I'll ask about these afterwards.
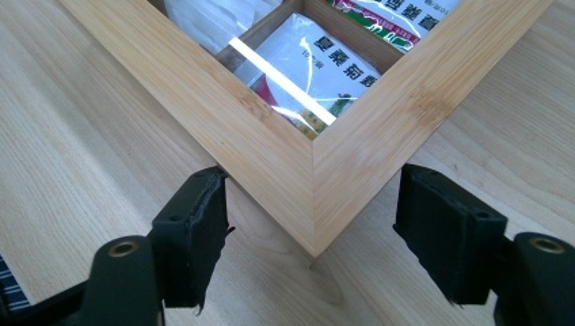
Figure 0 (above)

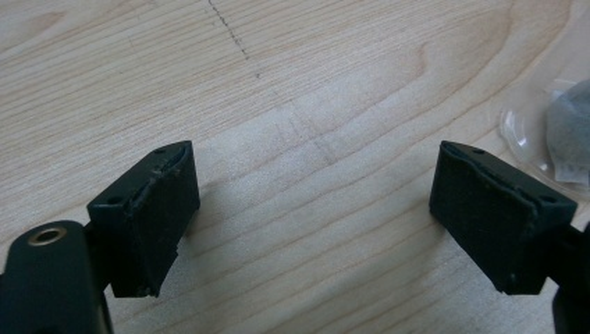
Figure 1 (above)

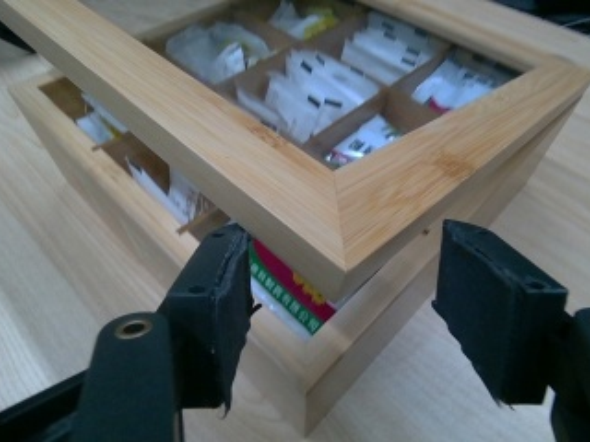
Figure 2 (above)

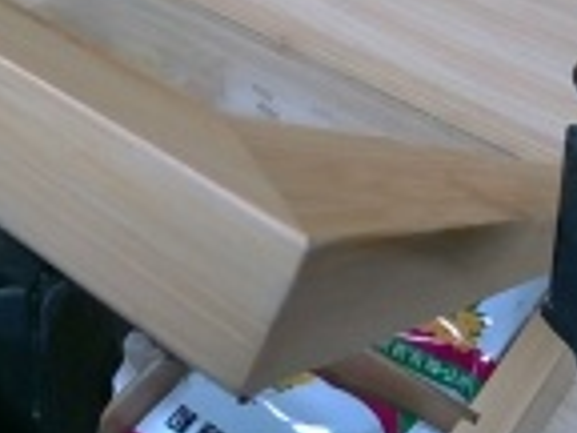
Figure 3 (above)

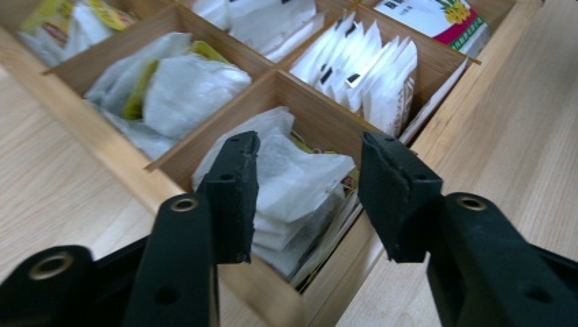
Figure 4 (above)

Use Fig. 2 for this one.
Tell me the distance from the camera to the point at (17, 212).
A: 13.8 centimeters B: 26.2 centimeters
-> B
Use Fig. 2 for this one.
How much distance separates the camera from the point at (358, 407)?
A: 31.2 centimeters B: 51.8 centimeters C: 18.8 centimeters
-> C
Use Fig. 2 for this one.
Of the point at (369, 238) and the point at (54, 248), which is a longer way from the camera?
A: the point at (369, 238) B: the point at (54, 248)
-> B
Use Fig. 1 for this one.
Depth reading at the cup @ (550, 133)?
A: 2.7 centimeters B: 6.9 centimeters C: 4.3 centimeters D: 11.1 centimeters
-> D
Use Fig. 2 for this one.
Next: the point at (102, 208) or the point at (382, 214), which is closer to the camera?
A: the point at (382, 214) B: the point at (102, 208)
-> A
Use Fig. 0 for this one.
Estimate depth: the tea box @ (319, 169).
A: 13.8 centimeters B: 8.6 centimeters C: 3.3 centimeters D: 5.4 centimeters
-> B
